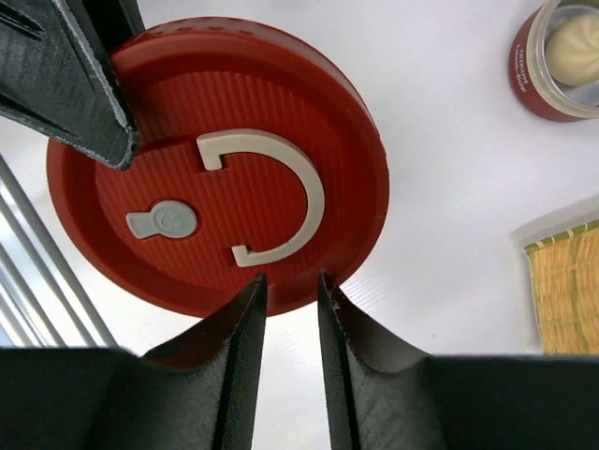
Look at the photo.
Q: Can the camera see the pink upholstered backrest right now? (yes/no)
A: no
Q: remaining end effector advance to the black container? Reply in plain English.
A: I don't see the black container anywhere in the frame.
